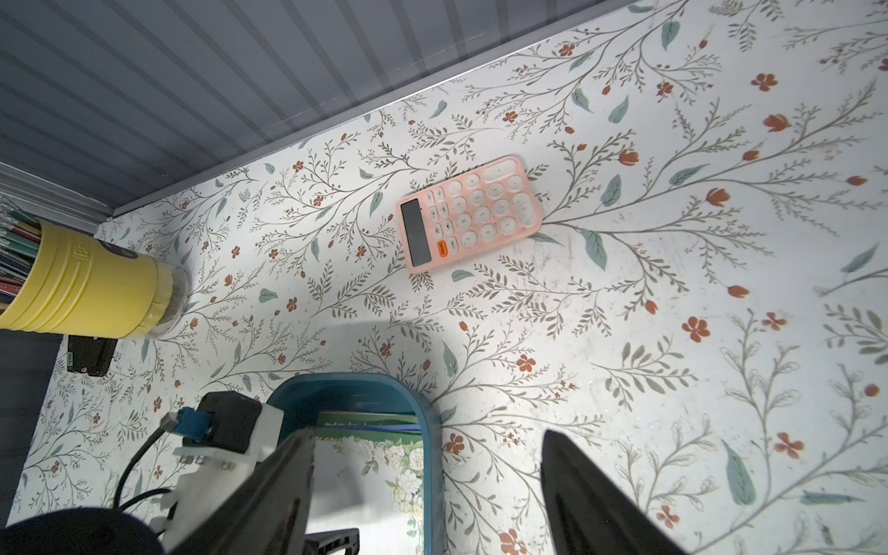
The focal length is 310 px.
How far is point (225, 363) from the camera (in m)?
0.394
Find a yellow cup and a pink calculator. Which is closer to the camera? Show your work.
Yellow cup: pixel (97, 290), depth ≈ 35.3 cm
Pink calculator: pixel (479, 211), depth ≈ 31.6 cm
Depths: 31.6 < 35.3
Answer: pink calculator
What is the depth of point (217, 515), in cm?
6.2
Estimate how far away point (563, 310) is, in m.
0.275
